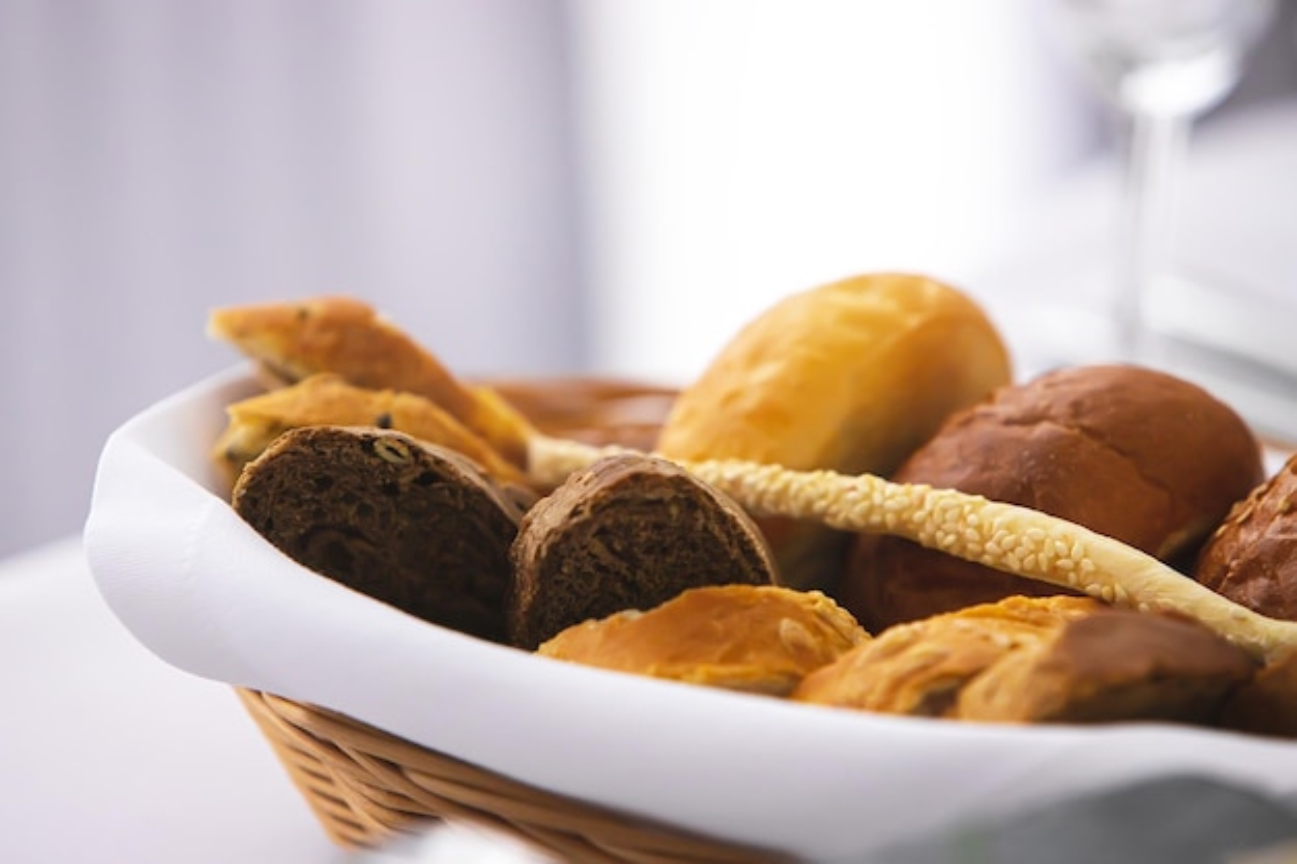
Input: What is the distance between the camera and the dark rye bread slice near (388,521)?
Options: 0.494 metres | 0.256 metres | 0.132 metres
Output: 0.494 metres
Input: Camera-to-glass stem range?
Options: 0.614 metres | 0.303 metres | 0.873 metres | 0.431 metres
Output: 0.873 metres
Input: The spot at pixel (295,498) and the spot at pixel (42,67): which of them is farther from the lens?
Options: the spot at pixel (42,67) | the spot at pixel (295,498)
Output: the spot at pixel (42,67)
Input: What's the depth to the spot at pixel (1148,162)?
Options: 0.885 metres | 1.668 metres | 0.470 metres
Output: 0.885 metres
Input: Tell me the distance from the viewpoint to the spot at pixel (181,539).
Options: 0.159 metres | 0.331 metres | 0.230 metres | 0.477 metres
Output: 0.477 metres
